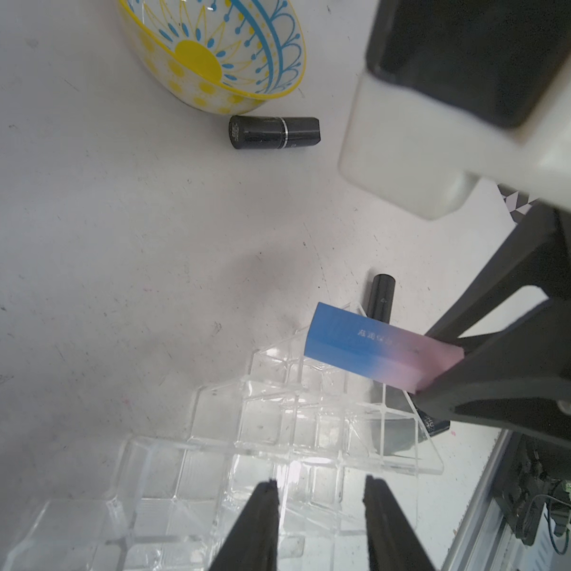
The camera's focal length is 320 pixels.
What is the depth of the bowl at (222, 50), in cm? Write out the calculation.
Real size ≈ 11.0 cm
Edges: (139, 57), (305, 57)
Size in pixels = 305 − 139 = 166 px
Distance = focal length × real size ÷ size in pixels = 320 × 11.0 ÷ 166 = 21.2 cm
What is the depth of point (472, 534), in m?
0.284
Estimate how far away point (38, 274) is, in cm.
15.5
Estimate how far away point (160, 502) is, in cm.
16.2
